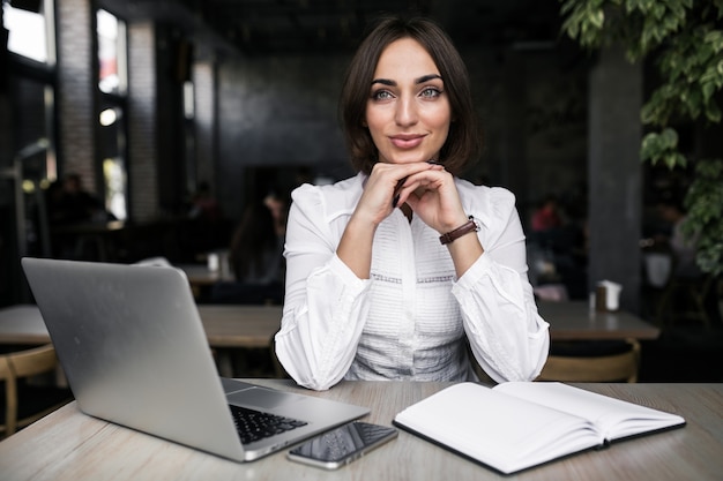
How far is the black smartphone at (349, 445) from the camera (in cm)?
88.2
